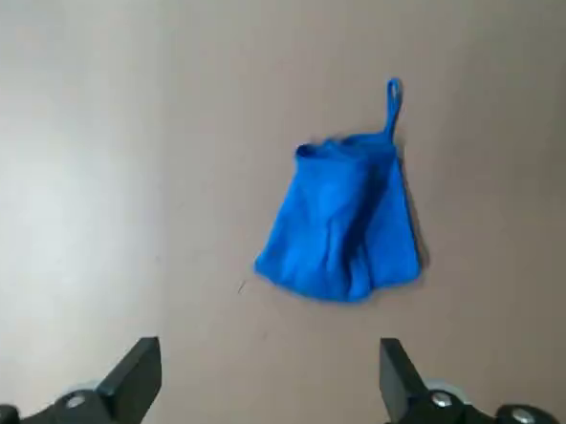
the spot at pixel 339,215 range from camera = 33 cm
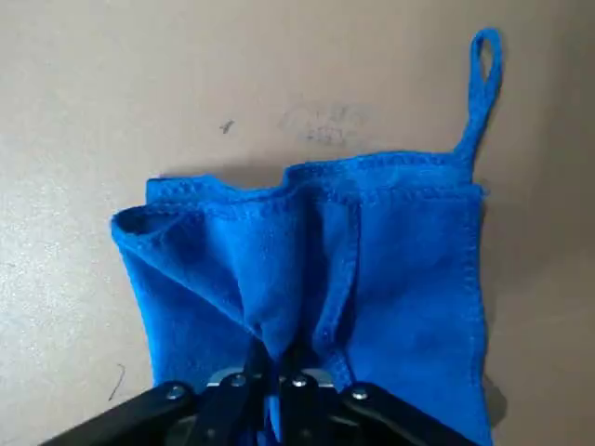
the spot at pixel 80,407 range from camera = 16 cm
